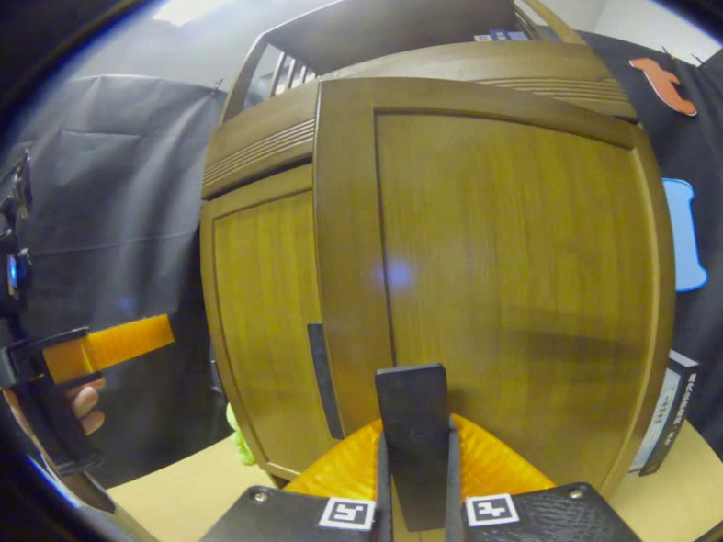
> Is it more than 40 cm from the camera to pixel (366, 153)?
no
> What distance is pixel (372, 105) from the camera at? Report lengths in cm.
Somewhere near 15.9 cm.
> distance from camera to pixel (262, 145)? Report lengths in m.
About 0.289 m.
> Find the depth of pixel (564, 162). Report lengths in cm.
It's roughly 15.5 cm from the lens.
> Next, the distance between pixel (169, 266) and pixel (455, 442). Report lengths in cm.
It's about 96.3 cm.
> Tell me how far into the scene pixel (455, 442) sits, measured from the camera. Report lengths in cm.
9.9 cm from the camera.
